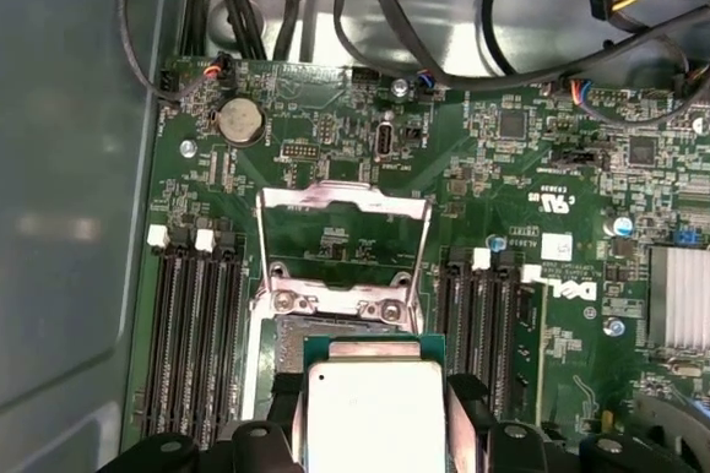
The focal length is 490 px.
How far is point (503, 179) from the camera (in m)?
0.22
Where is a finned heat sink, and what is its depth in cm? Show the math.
Location: (688, 297)
Opposite edges: (689, 248), (689, 349)
Span in pixels = 349 - 248 = 101 px
Real span ≈ 4.2 cm
Depth = focal length * real span / span in pixels = 490 * 4.2 / 101 = 20.4 cm
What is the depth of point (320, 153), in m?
0.22
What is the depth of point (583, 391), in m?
0.21
